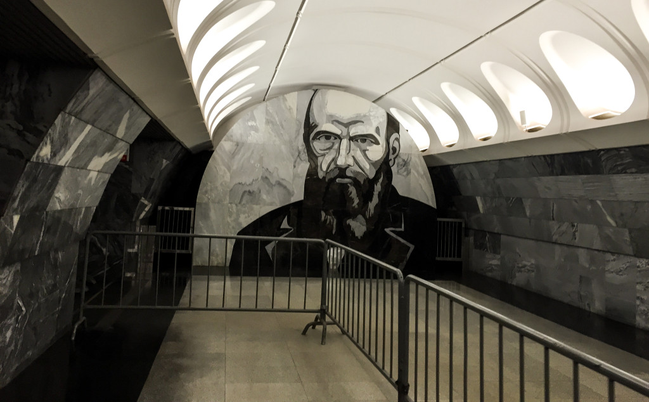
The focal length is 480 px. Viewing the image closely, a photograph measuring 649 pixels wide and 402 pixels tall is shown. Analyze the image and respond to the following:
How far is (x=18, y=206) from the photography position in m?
4.05

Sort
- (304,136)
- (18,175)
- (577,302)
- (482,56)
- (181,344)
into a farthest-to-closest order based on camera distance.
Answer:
1. (304,136)
2. (577,302)
3. (482,56)
4. (181,344)
5. (18,175)

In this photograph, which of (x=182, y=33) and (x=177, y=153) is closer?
(x=182, y=33)

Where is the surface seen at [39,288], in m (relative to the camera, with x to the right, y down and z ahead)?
(-3.00, 0.92, 5.10)

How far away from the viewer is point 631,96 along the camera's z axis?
7.00 m

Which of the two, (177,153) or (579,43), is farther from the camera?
(177,153)

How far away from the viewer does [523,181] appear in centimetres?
1009

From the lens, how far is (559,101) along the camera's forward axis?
7.52 m

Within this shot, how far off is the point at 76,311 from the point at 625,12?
313 inches

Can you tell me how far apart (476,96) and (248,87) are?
4.94 m

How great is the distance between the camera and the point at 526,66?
7613mm

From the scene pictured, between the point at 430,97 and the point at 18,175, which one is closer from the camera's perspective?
the point at 18,175

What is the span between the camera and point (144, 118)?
6172 millimetres

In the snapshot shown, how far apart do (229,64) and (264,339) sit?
16.4ft

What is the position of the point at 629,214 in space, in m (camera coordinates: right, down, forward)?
(5.01, 0.22, 7.96)

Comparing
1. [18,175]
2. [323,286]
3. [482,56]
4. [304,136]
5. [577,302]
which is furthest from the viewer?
[304,136]

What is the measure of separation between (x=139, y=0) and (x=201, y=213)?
30.5ft

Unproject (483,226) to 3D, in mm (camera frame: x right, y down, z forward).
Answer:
(4202, 677, 12781)

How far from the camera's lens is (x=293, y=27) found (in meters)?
7.88

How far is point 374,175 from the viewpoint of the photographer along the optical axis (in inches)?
504

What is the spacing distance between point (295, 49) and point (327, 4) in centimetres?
201

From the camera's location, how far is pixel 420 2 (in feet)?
23.2

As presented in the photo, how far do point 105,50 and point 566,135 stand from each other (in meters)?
6.73
